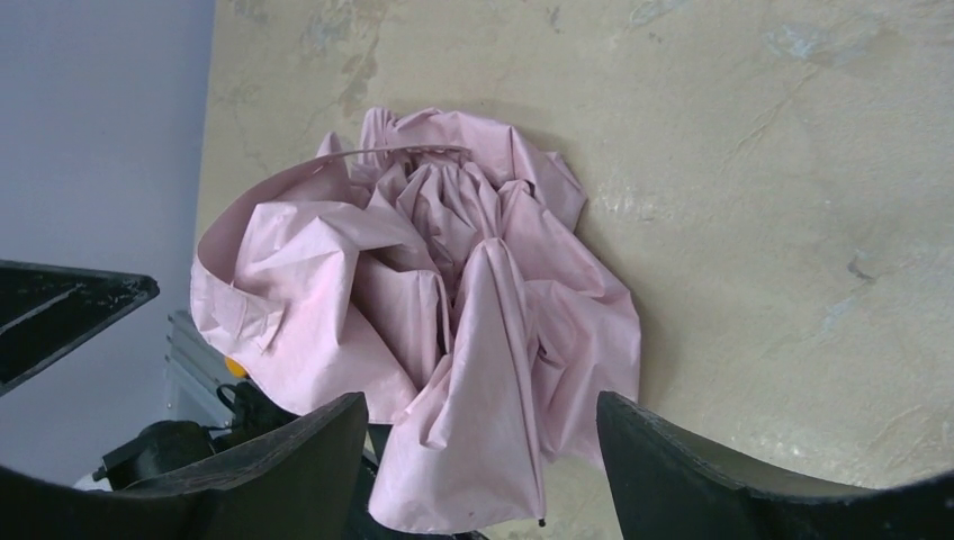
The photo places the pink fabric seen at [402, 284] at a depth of 22.0 cm.
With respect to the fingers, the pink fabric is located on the left.
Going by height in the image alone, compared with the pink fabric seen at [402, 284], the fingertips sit lower.
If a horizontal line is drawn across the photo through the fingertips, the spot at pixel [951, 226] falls above it.
